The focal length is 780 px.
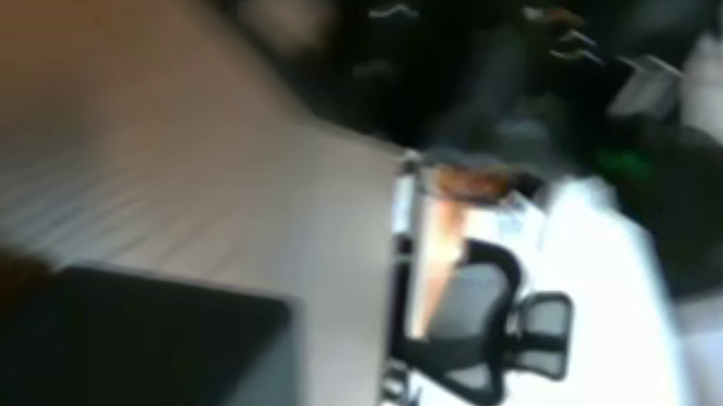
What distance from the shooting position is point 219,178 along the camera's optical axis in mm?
372

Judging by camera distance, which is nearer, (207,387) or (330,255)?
(207,387)

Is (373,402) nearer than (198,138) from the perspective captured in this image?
No

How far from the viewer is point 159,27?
0.293 m

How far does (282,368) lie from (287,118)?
268 mm

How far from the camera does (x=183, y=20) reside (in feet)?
1.018

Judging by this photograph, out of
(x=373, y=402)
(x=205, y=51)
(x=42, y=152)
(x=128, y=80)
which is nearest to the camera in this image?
(x=42, y=152)

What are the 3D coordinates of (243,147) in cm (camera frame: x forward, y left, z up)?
(40.0, 6.1, 2.8)

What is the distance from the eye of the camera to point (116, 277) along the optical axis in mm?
240

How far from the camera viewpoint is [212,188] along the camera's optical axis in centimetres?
36.7

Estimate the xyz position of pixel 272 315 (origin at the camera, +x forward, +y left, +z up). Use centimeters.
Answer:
(22.1, 2.6, -3.2)

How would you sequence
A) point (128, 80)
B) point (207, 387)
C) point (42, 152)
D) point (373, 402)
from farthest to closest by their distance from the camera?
point (373, 402) → point (128, 80) → point (42, 152) → point (207, 387)

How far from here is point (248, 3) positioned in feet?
0.868

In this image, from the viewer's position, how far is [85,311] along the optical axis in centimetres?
21.4

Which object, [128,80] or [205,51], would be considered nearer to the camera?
[128,80]

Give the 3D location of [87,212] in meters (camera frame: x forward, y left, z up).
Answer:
(0.258, 0.094, -0.003)

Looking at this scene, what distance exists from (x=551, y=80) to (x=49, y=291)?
21.3 cm

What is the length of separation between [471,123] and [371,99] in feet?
0.119

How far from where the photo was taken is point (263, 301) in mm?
230

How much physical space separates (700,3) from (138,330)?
0.834 ft

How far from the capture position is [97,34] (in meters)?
0.249

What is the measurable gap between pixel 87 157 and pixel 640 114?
0.228 metres

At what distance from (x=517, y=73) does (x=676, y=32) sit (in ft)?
0.286
